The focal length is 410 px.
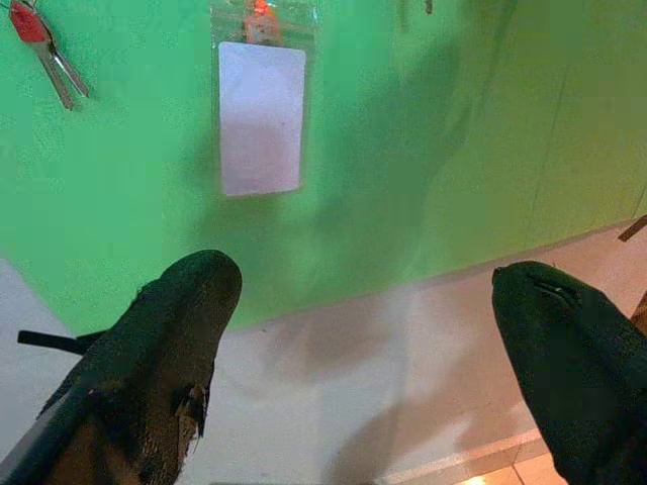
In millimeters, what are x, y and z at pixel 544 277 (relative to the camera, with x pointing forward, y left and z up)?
(85, -45, -7)

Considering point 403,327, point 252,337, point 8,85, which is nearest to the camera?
point 8,85

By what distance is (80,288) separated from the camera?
0.300 m

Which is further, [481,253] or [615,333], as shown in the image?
[481,253]

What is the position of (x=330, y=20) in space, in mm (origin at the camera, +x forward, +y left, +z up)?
(232, -2, 125)

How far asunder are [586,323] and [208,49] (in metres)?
0.224

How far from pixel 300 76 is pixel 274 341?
10.12 inches

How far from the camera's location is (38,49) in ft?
0.658

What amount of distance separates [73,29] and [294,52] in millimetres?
110

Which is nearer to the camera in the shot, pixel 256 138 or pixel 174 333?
pixel 174 333

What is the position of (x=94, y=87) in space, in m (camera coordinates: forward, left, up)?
(0.221, 0.126, 0.083)

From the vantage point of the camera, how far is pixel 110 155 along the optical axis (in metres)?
0.245

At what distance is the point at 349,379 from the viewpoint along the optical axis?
49.2 centimetres

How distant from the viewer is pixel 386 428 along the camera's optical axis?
0.630m

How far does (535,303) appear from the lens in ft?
0.270

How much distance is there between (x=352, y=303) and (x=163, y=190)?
0.204m

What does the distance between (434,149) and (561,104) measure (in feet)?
0.349

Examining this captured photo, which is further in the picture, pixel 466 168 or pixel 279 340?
pixel 279 340

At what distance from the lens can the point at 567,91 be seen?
30.6 cm

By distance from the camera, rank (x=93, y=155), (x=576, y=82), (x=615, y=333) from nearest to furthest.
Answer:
(x=615, y=333), (x=93, y=155), (x=576, y=82)

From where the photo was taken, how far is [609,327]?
68 millimetres

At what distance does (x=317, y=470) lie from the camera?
66.2 cm

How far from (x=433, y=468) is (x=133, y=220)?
2.430 feet
